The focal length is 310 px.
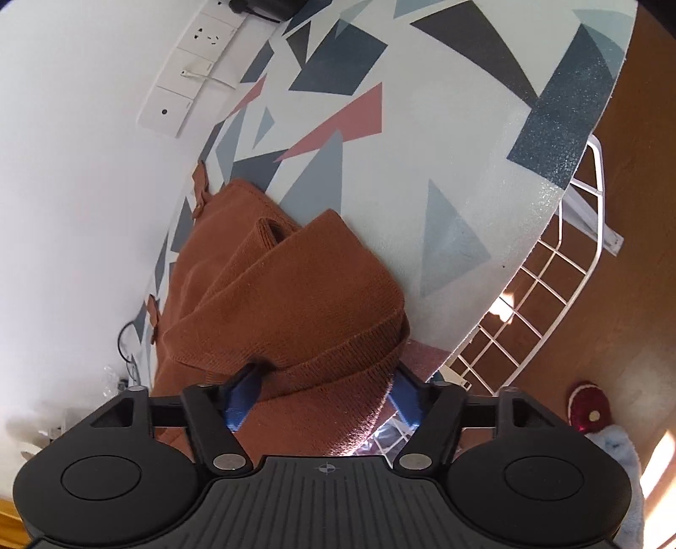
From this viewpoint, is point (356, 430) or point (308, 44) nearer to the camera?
point (356, 430)

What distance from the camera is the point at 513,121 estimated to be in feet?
0.402

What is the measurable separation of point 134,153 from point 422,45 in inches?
22.46

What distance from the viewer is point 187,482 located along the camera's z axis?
4.8 centimetres

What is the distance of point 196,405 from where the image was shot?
80 mm

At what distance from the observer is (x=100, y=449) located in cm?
5.1

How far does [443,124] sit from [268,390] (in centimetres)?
17.4

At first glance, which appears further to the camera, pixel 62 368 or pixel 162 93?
pixel 62 368

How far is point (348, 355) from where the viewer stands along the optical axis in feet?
0.432

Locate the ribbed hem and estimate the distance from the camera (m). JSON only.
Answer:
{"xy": [339, 367], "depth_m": 0.132}

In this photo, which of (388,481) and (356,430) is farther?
(356,430)

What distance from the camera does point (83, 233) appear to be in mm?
544

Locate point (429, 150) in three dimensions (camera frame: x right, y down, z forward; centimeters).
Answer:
(6.2, -8.3, 16.3)

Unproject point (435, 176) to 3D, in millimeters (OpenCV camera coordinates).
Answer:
(62, -65, 158)

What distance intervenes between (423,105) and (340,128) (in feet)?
0.261

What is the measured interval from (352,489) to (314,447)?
8.7 centimetres

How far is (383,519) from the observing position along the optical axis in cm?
4.2

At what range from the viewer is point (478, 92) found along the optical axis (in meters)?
0.139
